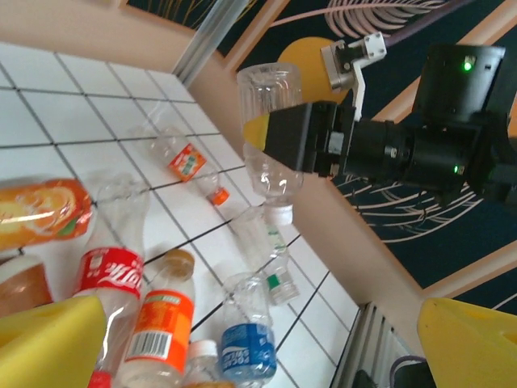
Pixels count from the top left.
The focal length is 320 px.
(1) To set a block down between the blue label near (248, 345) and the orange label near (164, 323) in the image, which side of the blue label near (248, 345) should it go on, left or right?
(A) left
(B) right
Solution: (A)
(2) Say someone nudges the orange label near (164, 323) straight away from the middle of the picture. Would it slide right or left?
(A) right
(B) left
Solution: (B)
